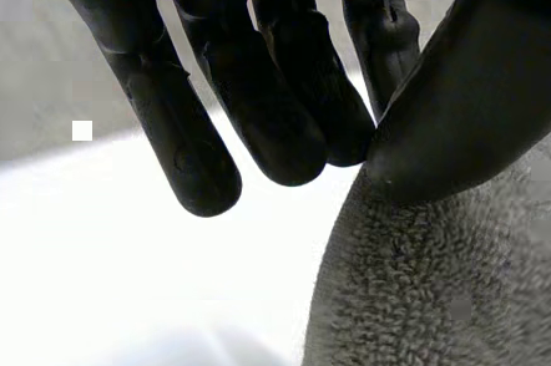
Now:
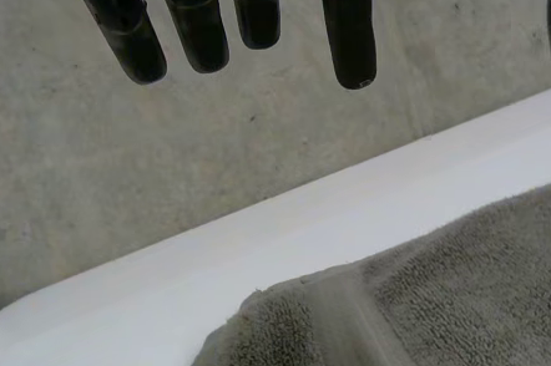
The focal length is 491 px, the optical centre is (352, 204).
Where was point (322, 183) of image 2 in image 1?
[53, 159]
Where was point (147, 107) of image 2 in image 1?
out of view
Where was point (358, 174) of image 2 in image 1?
[97, 154]
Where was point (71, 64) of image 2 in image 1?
out of view
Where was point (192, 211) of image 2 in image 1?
out of view
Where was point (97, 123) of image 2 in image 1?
out of view
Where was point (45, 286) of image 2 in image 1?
out of view
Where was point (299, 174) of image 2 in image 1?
[27, 146]
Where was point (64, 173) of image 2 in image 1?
out of view
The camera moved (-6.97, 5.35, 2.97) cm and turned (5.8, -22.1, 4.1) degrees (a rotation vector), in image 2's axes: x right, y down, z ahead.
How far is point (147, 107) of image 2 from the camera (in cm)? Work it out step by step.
Match in image 1: out of view, so can't triangulate
Depth by eye ≈ 56.3 cm
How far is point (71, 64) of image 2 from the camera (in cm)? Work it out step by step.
Match in image 1: out of view, so can't triangulate
Depth by eye ≈ 53.0 cm
